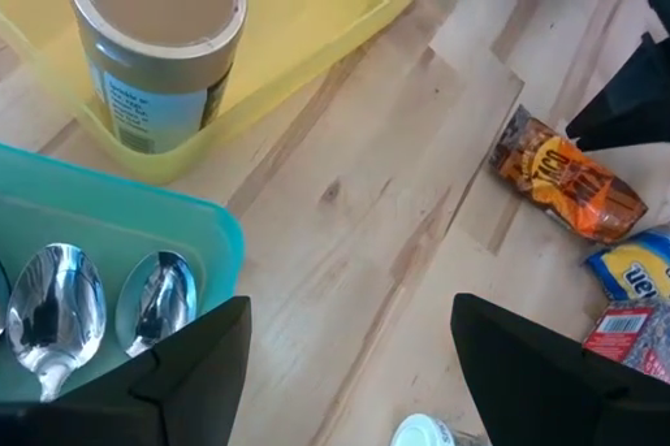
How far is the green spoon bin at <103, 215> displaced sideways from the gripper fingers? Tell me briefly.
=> For the green spoon bin at <103, 215>: 0.119 m to the left.
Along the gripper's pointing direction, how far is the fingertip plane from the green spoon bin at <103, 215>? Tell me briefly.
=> Looks like 0.110 m.
